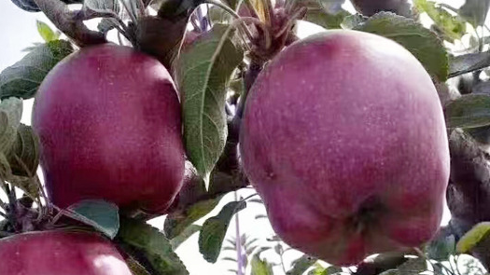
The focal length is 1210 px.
If I'm looking through this camera, how far away is the large red apple seen at (346, 147)? 43.6 cm.
What's the camera depth reading for the surface at (403, 147)? 43.9 cm.
Please tell me the depth of the surface at (91, 84) as seen from the camera. 48.9 cm.
depth from camera for the surface at (333, 103) 44.4 cm.
Range to the surface at (156, 175)? 48.4 cm.
Measure the large red apple seen at (346, 147) to the surface at (91, 84), straight line. 11.0 cm.
